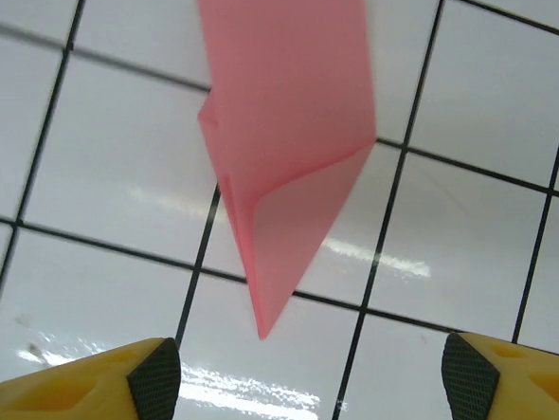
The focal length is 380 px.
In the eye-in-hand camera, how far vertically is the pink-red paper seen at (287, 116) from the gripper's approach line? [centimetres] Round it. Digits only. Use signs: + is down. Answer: -3
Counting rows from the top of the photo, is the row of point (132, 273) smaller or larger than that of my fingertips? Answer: smaller
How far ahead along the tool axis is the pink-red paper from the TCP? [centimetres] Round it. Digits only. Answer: 15
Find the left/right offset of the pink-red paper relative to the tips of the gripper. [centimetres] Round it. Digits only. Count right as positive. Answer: -1
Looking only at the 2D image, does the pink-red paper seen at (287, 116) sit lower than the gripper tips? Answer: no
